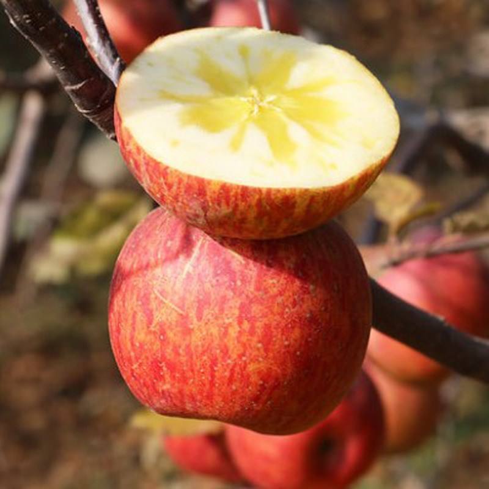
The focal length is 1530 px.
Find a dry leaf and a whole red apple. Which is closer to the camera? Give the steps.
Dry leaf: at (395, 198), depth ≈ 65.8 cm
Whole red apple: at (239, 324), depth ≈ 45.0 cm
Compare the depths: 45.0 < 65.8
Closer: whole red apple
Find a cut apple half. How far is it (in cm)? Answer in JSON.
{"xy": [252, 130], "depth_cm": 44.7}
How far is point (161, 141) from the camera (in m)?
0.434
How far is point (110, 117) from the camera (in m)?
0.454
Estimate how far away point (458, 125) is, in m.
0.832
